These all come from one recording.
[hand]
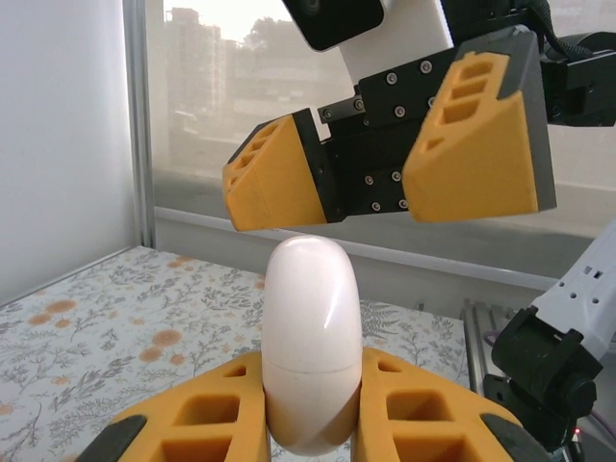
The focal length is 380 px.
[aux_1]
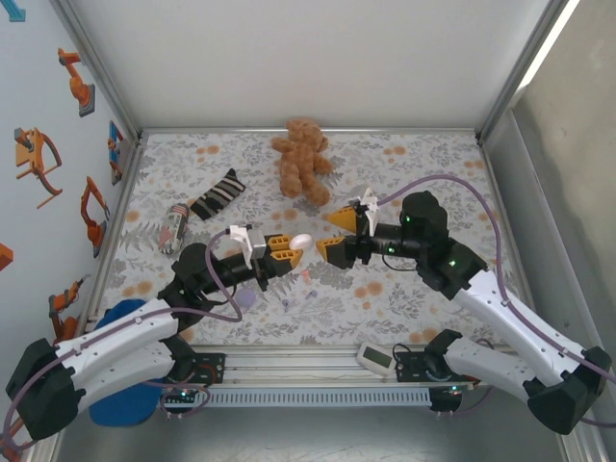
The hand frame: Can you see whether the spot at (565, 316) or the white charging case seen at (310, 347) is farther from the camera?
spot at (565, 316)

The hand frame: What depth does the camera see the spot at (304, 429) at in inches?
2.8

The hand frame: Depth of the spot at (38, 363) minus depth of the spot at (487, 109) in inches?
15.2

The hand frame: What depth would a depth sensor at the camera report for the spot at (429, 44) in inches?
6.2

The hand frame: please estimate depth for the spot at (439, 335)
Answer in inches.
24.5

